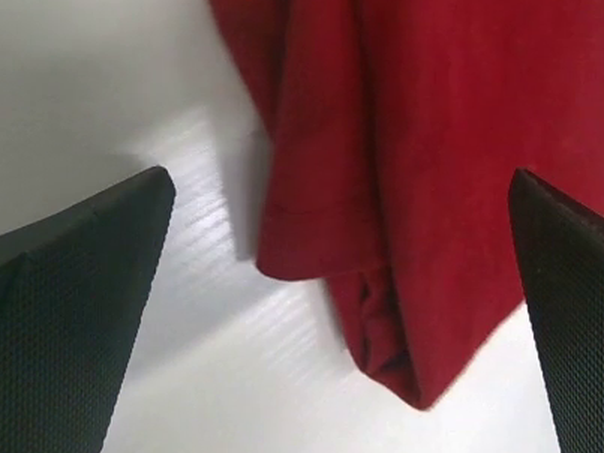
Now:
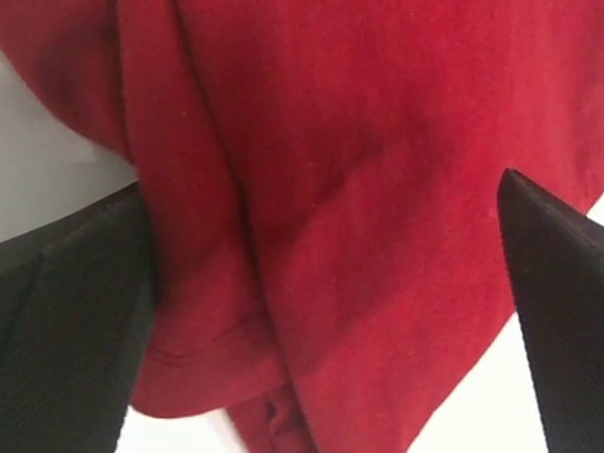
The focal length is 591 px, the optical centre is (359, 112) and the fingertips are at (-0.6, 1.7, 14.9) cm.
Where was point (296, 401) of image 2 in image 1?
[391, 288]
